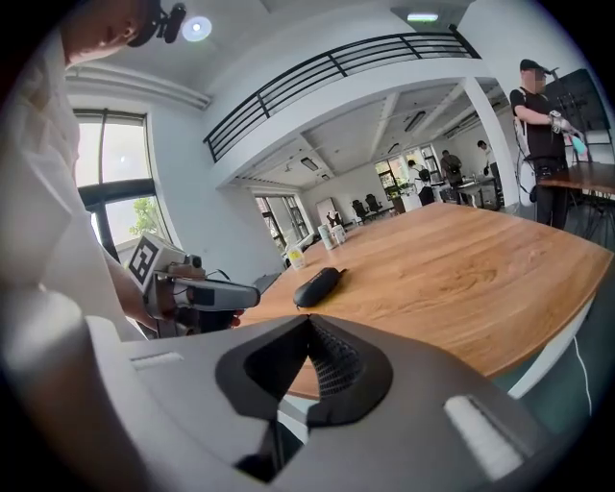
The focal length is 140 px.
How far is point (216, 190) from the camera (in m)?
2.59
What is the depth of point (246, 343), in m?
0.06
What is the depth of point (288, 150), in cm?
287.7
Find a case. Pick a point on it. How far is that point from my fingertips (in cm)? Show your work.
Where the fingertips would meet: pixel (300, 311), depth ≈ 10.7 cm
Case: pixel (317, 285), depth ≈ 37.8 cm
Forward = object depth − fingertip depth = 37.8 − 10.7 = 27.1 cm
Right of the fingertips ≈ 2.9 cm
Down from the fingertips ≈ 6.1 cm
Distance = √(forward² + right² + down²) = √(27.1² + 2.9² + 6.1²) = 27.9 cm
